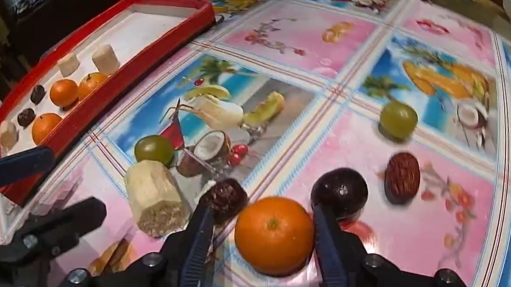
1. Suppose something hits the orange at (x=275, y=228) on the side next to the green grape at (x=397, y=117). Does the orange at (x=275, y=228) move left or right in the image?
left
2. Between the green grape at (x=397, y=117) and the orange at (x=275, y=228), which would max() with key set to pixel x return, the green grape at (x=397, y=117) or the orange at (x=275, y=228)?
the green grape
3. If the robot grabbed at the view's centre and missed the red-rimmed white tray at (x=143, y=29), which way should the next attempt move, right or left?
left
